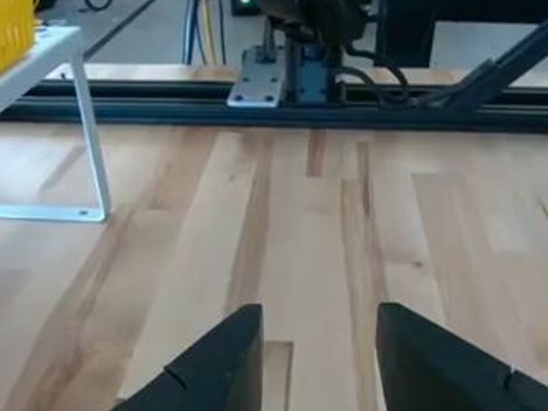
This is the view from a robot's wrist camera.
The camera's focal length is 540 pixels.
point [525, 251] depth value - 0.36 meters.
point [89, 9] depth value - 4.10 meters.
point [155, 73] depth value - 0.63 meters.
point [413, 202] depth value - 0.41 meters.
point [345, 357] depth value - 0.28 meters.
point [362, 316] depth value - 0.31 meters.
